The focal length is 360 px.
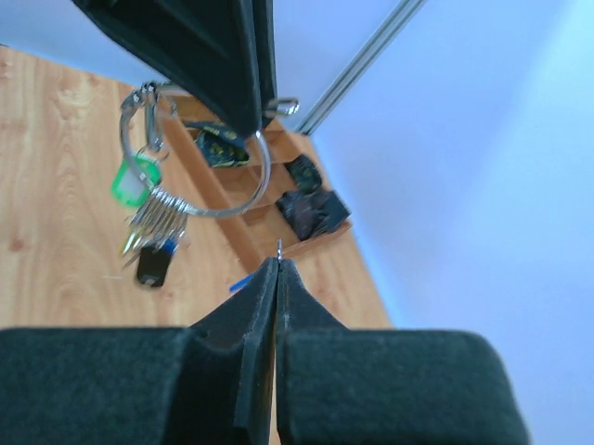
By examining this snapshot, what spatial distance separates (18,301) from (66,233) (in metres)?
0.10

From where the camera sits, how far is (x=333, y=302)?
640 millimetres

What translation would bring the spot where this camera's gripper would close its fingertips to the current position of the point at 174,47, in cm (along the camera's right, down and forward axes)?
(-4.3, -9.1, -0.1)

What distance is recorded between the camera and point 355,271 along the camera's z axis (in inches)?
28.69

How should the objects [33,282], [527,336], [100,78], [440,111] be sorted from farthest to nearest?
[440,111]
[100,78]
[527,336]
[33,282]

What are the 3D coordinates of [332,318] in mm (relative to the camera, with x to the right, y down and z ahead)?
(9, 23, 86)

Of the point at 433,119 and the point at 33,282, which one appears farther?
the point at 433,119

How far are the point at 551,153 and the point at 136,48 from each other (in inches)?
24.31

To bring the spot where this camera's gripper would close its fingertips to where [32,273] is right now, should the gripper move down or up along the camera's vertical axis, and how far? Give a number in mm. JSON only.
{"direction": "down", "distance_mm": 38}

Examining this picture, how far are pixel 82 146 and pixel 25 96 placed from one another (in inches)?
4.12

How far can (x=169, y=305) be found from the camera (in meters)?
0.46

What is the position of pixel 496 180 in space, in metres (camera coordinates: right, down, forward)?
(0.343, -0.068, 0.608)

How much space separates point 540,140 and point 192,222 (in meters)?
0.56

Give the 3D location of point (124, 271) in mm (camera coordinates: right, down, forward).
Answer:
(-213, 64, 452)

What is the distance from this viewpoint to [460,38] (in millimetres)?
674

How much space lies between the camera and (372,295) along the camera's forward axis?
2.354 feet

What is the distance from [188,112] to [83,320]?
418 millimetres

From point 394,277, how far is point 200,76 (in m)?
0.66

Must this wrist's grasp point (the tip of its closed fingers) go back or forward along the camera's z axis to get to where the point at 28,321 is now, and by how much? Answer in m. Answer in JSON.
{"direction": "forward", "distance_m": 0.214}

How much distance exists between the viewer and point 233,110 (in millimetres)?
161

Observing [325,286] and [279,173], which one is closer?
[325,286]

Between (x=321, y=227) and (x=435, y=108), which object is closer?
(x=321, y=227)

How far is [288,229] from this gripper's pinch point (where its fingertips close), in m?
0.46

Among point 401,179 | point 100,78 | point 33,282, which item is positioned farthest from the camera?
point 401,179

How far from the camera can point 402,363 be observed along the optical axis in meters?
0.03

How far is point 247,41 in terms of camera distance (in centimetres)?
13.9

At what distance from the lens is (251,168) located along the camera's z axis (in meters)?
0.65
